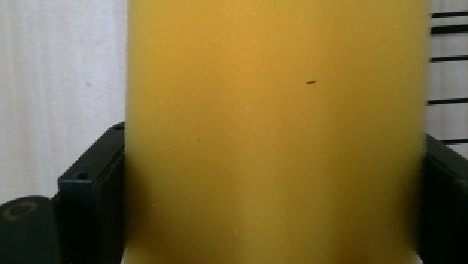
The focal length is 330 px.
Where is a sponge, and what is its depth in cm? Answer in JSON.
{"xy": [279, 130], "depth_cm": 6.6}
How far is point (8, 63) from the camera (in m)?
0.168
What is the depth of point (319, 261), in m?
0.070
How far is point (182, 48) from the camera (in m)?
0.064
